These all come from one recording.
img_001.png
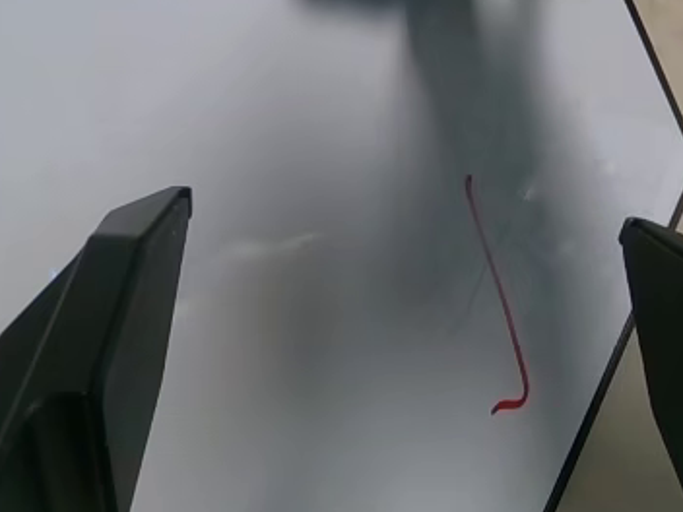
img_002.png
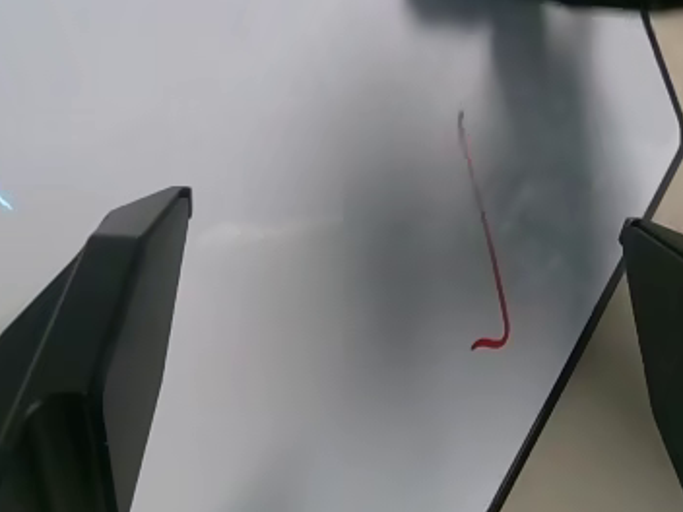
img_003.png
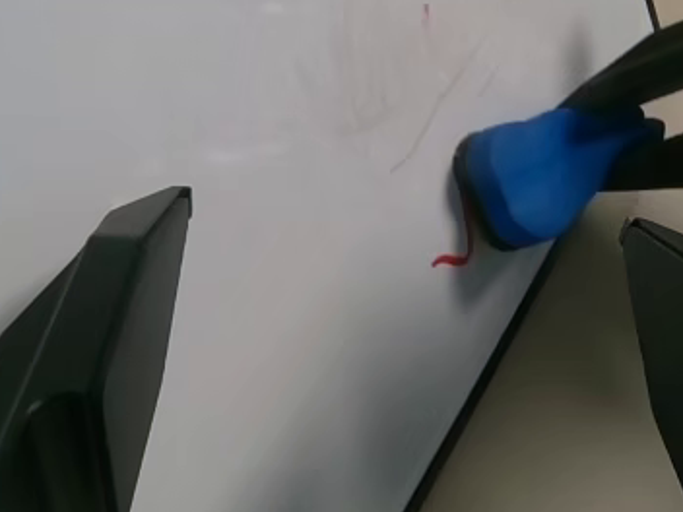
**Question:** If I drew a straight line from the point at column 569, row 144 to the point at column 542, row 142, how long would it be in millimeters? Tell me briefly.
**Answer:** 9 mm

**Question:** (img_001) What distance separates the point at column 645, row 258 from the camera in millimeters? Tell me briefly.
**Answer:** I'd estimate 119 mm.

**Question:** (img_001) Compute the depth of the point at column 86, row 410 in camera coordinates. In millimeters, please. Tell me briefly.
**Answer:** Depth: 80 mm.

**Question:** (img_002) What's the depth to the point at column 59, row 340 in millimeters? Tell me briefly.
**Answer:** Roughly 85 mm.

